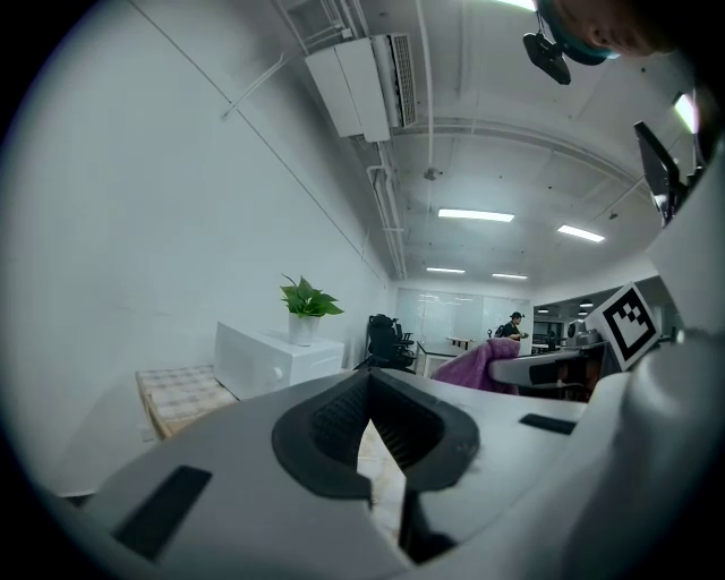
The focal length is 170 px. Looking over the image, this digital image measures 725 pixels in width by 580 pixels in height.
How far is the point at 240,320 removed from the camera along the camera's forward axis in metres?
0.941

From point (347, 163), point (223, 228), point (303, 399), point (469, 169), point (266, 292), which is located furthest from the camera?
point (469, 169)

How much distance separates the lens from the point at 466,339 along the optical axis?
487.2cm

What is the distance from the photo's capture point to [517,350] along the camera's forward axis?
15.9 centimetres

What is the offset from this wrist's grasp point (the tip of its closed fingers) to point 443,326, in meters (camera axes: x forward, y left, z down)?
(5.042, -2.505, 1.224)

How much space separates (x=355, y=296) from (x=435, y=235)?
3274 millimetres

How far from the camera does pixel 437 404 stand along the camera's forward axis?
64 millimetres

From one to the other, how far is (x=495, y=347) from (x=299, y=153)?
5.793 feet

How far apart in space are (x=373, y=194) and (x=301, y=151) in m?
2.344

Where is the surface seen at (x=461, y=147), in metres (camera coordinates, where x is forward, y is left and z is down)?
(1.951, -1.452, -2.107)

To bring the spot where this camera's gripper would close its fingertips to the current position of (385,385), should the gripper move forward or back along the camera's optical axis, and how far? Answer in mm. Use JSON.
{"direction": "back", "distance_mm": 21}

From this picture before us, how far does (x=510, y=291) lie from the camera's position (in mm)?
4792

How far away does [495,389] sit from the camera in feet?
0.519

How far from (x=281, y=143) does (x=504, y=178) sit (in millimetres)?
3413

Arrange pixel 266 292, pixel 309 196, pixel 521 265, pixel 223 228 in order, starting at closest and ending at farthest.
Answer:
1. pixel 223 228
2. pixel 266 292
3. pixel 309 196
4. pixel 521 265

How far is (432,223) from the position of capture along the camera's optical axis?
4176 millimetres

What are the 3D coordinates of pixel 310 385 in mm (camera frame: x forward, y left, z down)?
(83, 29, 54)

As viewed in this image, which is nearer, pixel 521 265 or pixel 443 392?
pixel 443 392

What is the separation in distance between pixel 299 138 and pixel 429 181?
1.626 m

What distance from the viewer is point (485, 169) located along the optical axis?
86.10 inches

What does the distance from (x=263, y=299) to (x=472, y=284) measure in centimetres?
596.0

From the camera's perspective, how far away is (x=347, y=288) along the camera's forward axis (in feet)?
8.445

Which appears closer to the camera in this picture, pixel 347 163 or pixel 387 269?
pixel 347 163

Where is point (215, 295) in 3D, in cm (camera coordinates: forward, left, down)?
(77.5, 83.1, 4.4)

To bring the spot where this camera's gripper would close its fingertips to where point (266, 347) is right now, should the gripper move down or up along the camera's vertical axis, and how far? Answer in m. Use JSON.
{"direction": "down", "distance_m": 0.123}

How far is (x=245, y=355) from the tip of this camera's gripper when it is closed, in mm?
572

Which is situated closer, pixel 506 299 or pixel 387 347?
pixel 387 347
